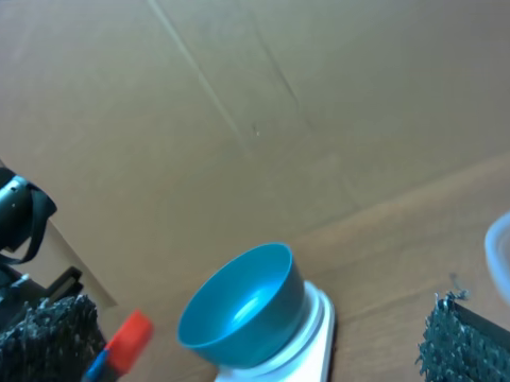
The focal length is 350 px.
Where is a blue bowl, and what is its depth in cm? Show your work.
Pixel: (258, 327)
Opposite edges: (202, 356), (295, 263)
Size in pixels = sqrt((295 - 202)^2 + (356 - 263)^2) = 132 px
Actual size: about 13.8 cm
Depth = focal length * actual size / size in pixels = 350 * 13.8 / 132 = 36.6 cm
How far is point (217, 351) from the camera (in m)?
0.349
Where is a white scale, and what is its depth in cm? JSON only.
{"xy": [301, 364], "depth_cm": 36.1}
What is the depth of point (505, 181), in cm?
46.4
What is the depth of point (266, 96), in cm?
62.3
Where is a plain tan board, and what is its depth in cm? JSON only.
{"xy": [409, 240], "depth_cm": 47.7}
